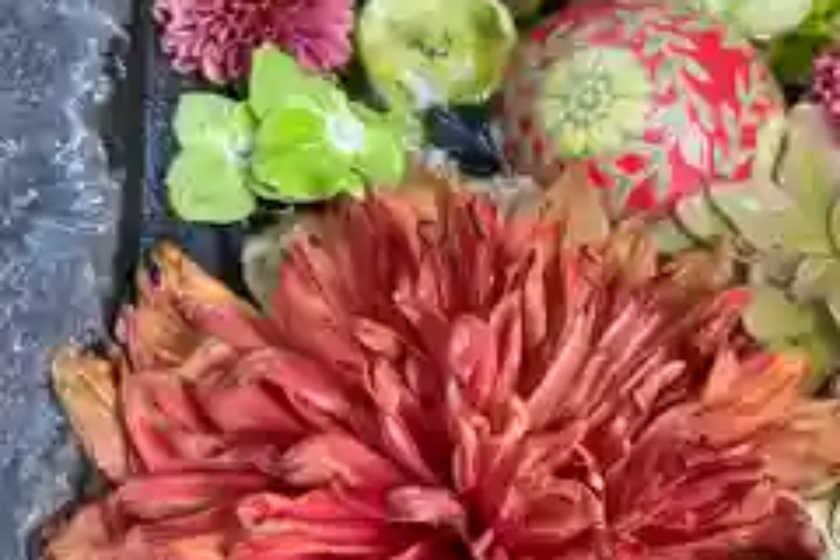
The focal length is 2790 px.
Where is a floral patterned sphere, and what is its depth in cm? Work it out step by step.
Position in the image: (635, 99)
Edges: (505, 92), (778, 110)
Apparent span = sqrt((778 - 505)**2 + (110 - 92)**2) = 274 px
Physical span ~ 5.9 cm
Depth = focal length * physical span / apparent span = 2790 * 5.9 / 274 = 60.1 cm
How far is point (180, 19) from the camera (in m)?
0.596
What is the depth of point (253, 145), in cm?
58.1
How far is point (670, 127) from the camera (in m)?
0.599
